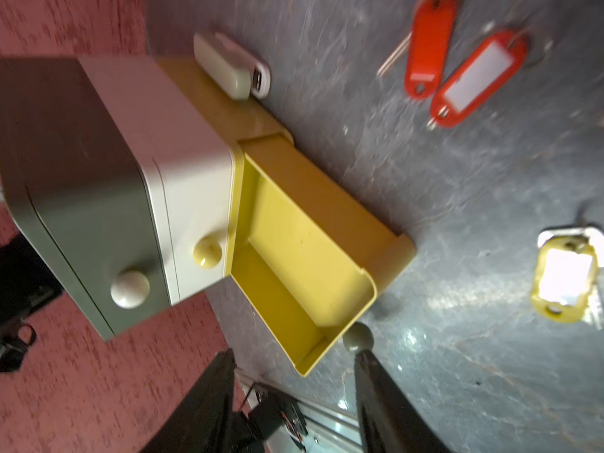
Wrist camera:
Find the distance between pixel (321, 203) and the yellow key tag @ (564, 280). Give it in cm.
14.8
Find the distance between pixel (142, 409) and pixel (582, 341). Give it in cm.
91.3
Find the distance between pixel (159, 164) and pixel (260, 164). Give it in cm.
7.8
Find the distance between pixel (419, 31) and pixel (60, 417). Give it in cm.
98.1
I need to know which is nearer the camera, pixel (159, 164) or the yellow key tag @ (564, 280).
yellow key tag @ (564, 280)
